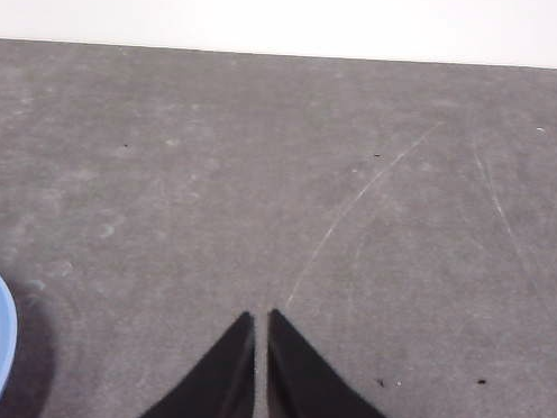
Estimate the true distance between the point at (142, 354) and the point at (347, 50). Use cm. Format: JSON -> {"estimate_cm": 55.2}
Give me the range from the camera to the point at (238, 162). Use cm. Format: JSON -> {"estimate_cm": 43.3}
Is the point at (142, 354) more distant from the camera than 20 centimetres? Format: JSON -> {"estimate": true}
